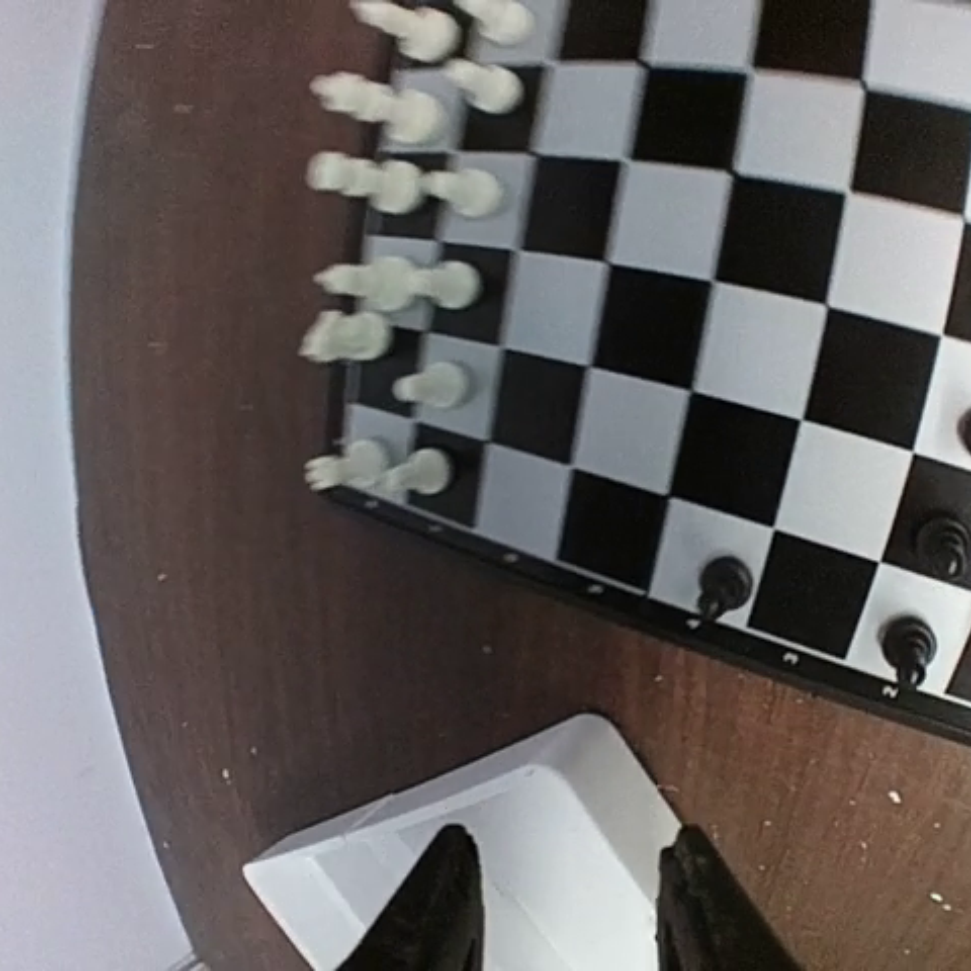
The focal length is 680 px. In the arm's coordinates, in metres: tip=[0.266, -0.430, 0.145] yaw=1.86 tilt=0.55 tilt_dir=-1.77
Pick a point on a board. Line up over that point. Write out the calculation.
Board: at (731, 342)
Spot straight below the gripper: (757, 623)
Gap right in the picture: about -0.011 m
Gap up in the picture: about 0.080 m
Picture right, in the arm's axes = (cos(yaw), sin(yaw)) = (cos(1.86), sin(1.86)) = (-0.285, 0.958)
Picture up, in the arm's axes = (-sin(yaw), cos(yaw)) = (-0.958, -0.285)
Move = gap right * picture right + gap up * picture up = -0.011 * (-0.285, 0.958) + 0.080 * (-0.958, -0.285) = (-0.074, -0.033) m
Goal = tip + move = (0.266, -0.430) + (-0.074, -0.033) = (0.192, -0.463) m
Distance to move = sqrt((-0.074)^2 + (-0.033)^2) = 0.081 m
Lined up before the move (within 0.02 m)? 0.081 >= 0.02, so no
